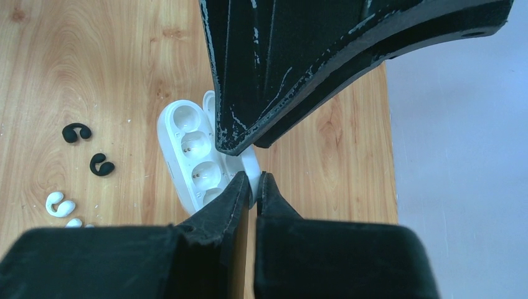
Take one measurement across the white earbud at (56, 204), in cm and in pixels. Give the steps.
Physical size: about 2.9 cm
Edge pixels: (47, 197), (69, 214)
Size in pixels = sqrt((69 - 47)^2 + (214 - 197)^2) = 28 px
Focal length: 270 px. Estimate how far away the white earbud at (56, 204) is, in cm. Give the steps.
Distance = focal length * physical size / size in pixels = 270 * 2.9 / 28 = 28.0 cm
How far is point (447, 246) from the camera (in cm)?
42.0
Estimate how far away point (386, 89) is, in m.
0.544
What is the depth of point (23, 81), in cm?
29.2
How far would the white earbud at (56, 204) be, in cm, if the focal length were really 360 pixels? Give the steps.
Distance = focal length * physical size / size in pixels = 360 * 2.9 / 28 = 37.3 cm
